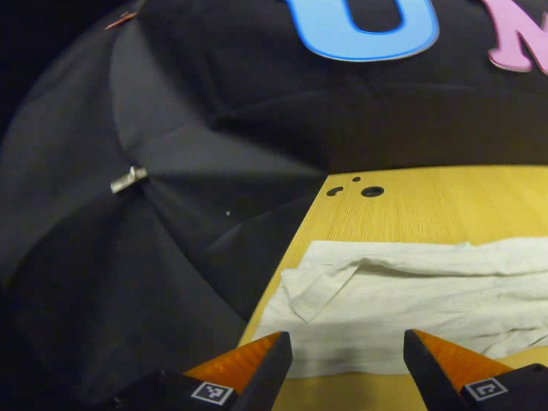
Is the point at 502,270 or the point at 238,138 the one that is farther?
the point at 238,138

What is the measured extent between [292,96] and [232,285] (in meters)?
0.595

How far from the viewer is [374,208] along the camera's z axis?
1.533 feet

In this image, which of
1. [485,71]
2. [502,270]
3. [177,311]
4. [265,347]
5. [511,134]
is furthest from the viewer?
[177,311]

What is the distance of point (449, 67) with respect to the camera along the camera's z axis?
0.320 meters

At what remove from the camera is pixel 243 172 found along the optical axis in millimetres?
666

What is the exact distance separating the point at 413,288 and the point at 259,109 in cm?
54.7

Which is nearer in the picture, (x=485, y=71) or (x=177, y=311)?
(x=485, y=71)

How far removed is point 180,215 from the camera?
647 millimetres

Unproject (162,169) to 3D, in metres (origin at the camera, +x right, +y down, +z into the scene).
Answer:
(-0.321, -0.118, 0.621)

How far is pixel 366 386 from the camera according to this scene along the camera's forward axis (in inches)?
6.02

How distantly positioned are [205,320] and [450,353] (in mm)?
661

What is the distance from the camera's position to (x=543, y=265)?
0.153 meters

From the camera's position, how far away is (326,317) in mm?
251

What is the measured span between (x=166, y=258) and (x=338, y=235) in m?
0.464

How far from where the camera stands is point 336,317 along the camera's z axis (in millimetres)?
246

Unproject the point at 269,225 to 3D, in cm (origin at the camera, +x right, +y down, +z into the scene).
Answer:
(-1.5, 6.7, 71.8)
